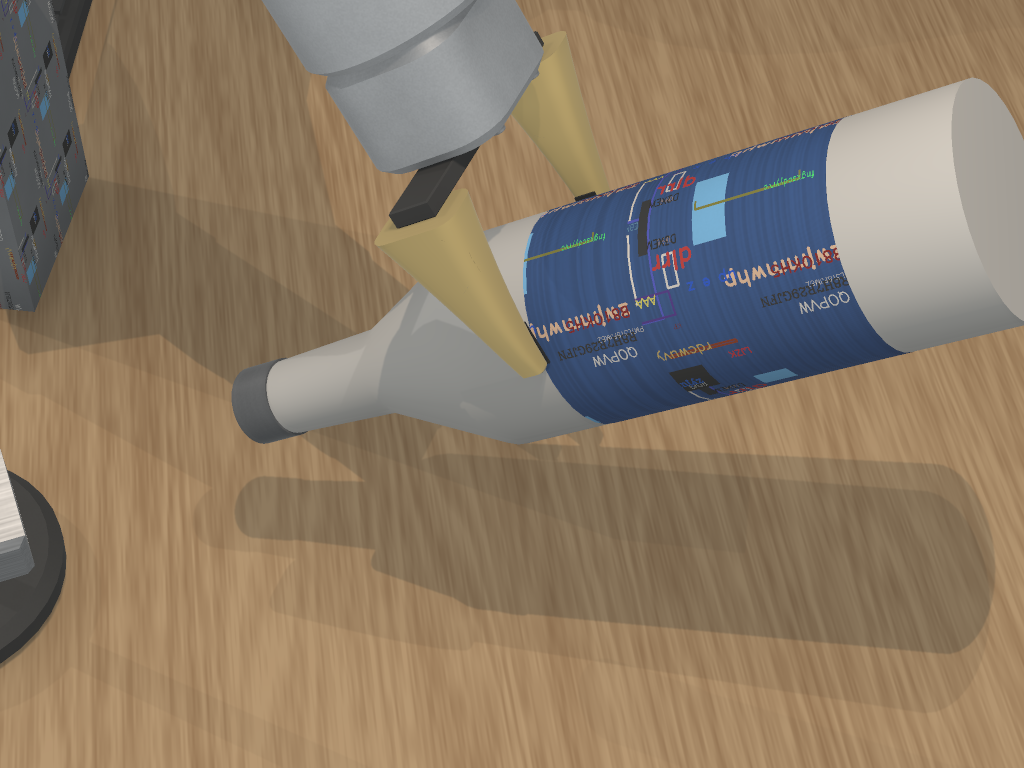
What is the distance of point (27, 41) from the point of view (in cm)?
86.0

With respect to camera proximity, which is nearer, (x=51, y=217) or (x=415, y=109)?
(x=415, y=109)

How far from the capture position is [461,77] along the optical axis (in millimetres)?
592

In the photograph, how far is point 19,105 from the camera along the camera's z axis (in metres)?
0.858

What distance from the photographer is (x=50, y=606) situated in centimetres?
78.9

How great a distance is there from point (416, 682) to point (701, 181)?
0.264 metres

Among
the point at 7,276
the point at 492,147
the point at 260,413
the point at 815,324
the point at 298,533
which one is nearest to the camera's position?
the point at 815,324

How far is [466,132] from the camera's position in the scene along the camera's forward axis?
598 millimetres

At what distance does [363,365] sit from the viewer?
2.297 feet

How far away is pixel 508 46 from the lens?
61.3 centimetres

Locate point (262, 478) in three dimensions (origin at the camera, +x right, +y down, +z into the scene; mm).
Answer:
(-108, 41, 844)

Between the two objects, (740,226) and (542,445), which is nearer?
(740,226)

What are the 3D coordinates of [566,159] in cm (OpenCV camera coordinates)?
(1.9, -7.8, 67.8)

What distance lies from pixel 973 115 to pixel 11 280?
482 millimetres

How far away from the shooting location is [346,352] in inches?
27.88

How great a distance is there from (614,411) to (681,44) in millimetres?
439

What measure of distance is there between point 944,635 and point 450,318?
27.1cm
